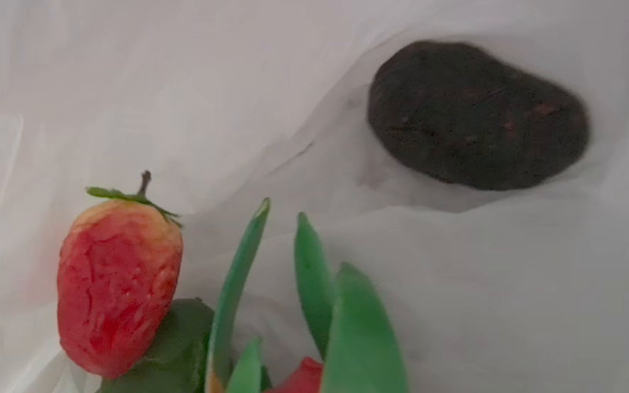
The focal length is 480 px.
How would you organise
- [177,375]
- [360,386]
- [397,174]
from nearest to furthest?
[360,386], [177,375], [397,174]

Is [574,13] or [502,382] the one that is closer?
[502,382]

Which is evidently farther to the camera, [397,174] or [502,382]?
[397,174]

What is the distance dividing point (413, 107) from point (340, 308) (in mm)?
97

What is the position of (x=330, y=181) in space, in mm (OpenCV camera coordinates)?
(6, -6, 274)

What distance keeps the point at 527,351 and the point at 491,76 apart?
4.49 inches

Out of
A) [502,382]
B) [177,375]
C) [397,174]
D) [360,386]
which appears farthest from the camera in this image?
[397,174]

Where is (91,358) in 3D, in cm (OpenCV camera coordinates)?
(-9.3, 6.3, 17.9)

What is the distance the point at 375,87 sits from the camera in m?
0.258

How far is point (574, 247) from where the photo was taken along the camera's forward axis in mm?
244

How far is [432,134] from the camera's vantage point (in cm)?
23.9

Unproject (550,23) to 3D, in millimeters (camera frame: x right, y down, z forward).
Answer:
(116, -79, 293)

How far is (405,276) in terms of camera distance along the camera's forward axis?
248mm

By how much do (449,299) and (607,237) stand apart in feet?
0.228

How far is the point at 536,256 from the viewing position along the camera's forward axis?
9.64 inches

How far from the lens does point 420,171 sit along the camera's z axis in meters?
0.250

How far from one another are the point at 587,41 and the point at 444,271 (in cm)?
13.1

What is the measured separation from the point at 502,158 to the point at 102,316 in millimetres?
182

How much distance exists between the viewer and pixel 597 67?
279 mm

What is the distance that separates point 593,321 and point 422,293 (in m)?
0.068

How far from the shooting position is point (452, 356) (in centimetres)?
23.0

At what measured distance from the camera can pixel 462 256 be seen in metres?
0.249

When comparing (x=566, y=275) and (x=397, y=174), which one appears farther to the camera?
(x=397, y=174)
